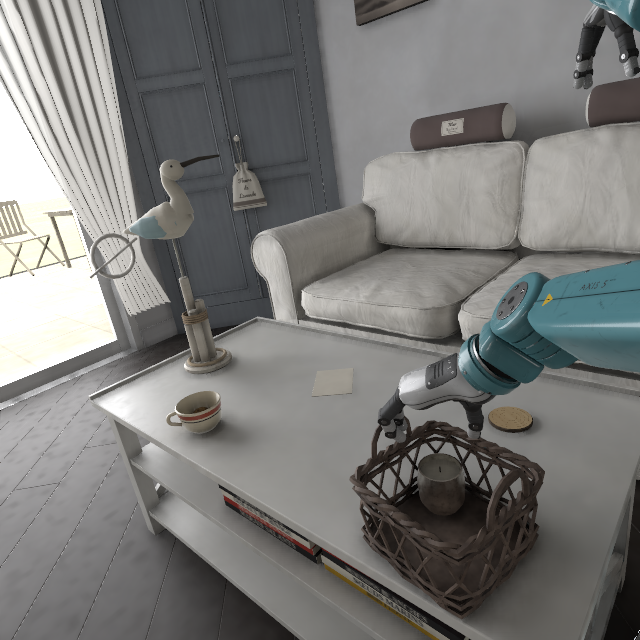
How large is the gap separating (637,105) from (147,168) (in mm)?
2248

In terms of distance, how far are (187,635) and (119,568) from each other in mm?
314

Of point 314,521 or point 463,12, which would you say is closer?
point 314,521

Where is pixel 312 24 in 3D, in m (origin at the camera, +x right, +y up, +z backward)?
(-0.039, 1.519, -2.335)

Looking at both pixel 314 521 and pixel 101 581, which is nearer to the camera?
pixel 314 521

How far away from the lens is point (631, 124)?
4.866 ft

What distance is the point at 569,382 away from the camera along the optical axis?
0.905 m

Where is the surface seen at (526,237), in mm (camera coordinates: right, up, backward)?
(780, 312, -1717)

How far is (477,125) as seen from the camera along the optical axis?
1780 mm

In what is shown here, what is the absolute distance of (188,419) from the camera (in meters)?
0.901

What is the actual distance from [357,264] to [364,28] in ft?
3.847

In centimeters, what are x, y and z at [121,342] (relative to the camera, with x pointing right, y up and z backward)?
(-117.5, -13.3, -268.9)

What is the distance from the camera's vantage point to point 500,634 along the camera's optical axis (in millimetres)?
481

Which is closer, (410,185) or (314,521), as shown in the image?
(314,521)

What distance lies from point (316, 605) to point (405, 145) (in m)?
2.025

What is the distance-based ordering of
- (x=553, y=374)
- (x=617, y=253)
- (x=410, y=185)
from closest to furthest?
(x=553, y=374), (x=617, y=253), (x=410, y=185)

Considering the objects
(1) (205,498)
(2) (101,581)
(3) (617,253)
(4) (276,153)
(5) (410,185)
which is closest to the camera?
(1) (205,498)

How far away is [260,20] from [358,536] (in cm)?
252.0

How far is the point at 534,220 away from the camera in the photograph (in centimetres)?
168.8

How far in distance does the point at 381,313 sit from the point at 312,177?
1.328m

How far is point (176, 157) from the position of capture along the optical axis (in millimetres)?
2520

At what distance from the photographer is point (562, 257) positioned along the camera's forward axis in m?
1.630

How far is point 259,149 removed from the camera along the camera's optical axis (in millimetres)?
2532
